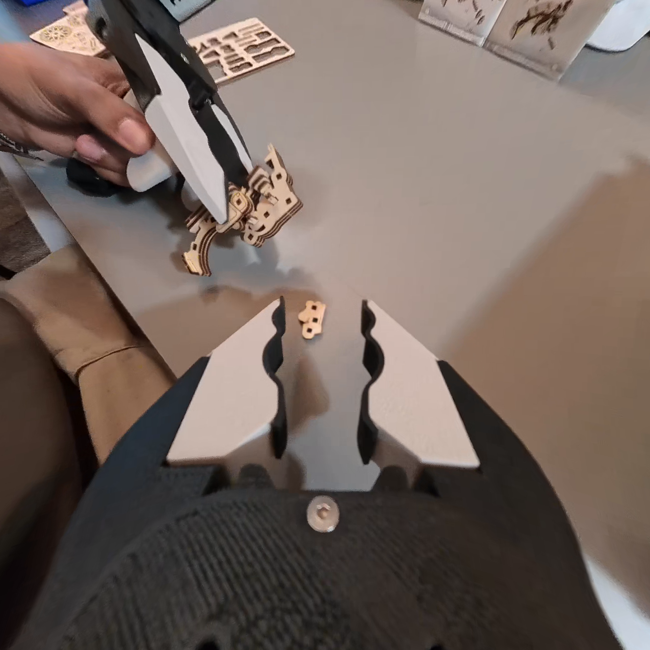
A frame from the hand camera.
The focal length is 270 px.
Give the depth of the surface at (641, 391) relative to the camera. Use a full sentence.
From the viewpoint of this photo, the surface at (641, 391) is 6.4 inches away.
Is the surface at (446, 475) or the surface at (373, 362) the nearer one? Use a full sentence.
In this photo, of the surface at (446, 475) and the surface at (373, 362), the one closer to the camera is the surface at (446, 475).
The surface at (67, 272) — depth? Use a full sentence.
Relative to the camera, the surface at (67, 272) sits at a depth of 10.8 inches.
